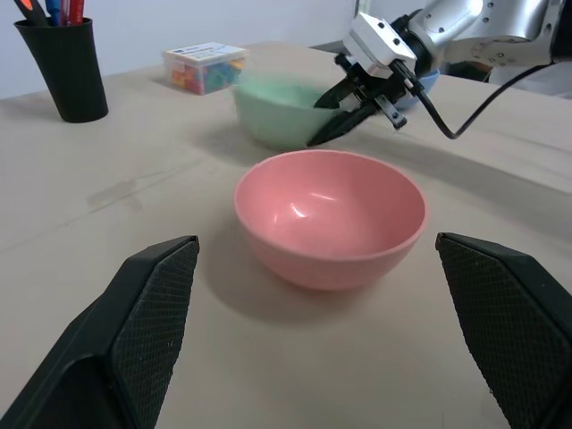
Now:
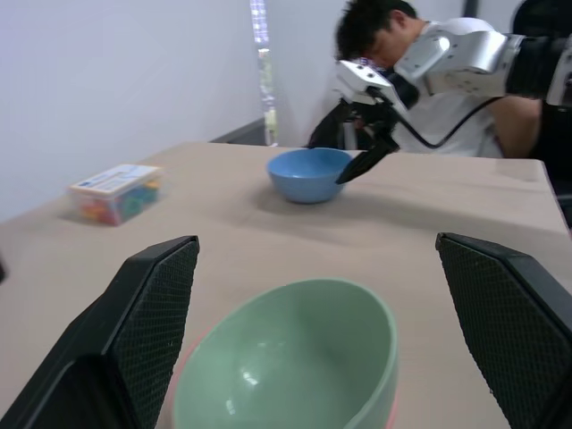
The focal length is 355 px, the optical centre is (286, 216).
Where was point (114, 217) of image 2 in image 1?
[199, 86]
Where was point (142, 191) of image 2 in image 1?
[227, 68]
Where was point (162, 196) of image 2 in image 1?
[243, 78]
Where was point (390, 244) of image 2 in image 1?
[454, 151]
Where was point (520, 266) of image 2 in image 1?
on the gripper
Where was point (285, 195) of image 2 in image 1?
hidden
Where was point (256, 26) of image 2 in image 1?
out of view
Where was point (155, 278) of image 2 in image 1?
on the gripper
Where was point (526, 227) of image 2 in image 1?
out of view
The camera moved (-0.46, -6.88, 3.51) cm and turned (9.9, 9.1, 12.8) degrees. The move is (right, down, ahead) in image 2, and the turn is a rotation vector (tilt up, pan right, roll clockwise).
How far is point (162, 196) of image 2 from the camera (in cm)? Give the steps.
Same point in image 1: (243, 78)
Lens distortion: small
Without the rotation = (243, 78) rotated by (-9.9, -9.1, -12.8) degrees = (165, 159)
Disparity in y = 159 − 196 = -37 px
Pixels from centre = 159 − 216 = -57 px
Depth = (focal length × move down − pixels from centre × move ahead) / disparity = (355 × (-6.88) − (-57) × 3.51) / (-37) = (-2442.4 − (-200.07)) / (-37) = -2242.33 / (-37) = 60.6 cm
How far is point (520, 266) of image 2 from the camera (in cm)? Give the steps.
Same point in image 1: it moves with the camera, so can't triangulate
Depth ≈ 7.1 cm
